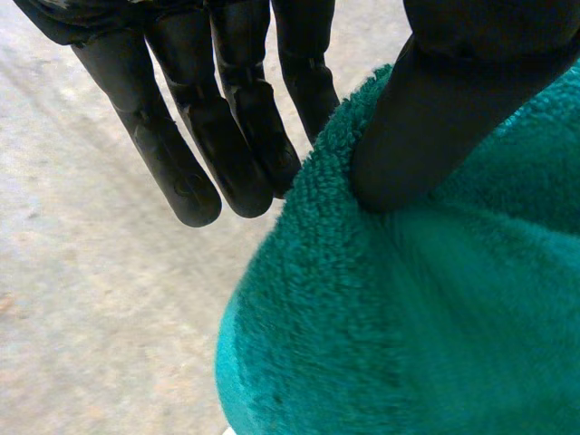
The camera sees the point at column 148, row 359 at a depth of 23.6in.
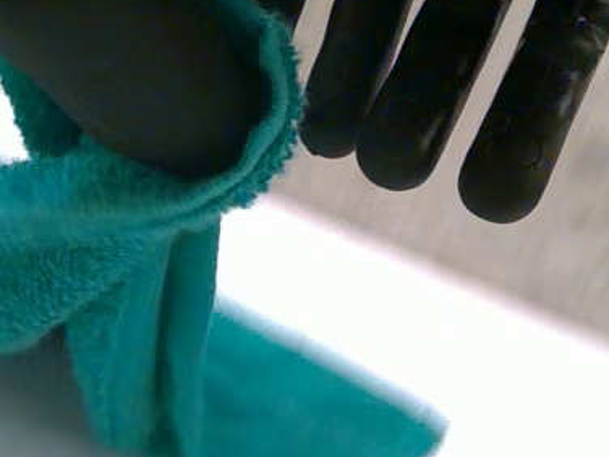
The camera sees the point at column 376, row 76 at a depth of 5.4in.
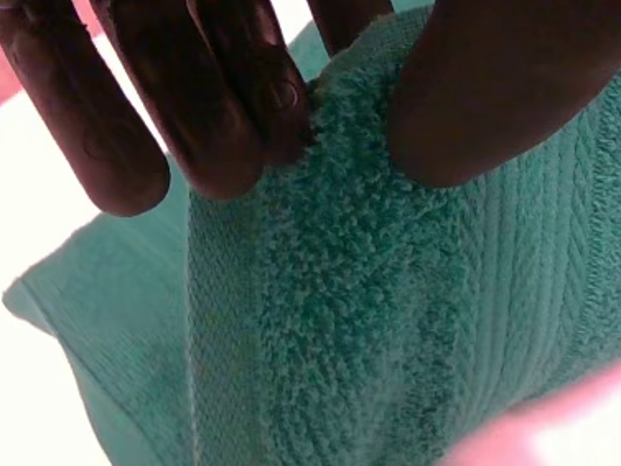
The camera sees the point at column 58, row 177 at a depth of 18.6in.
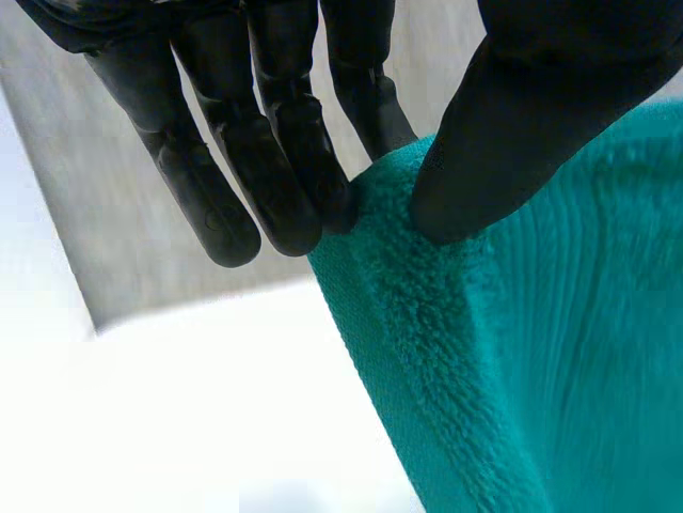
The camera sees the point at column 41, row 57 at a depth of 22.4in.
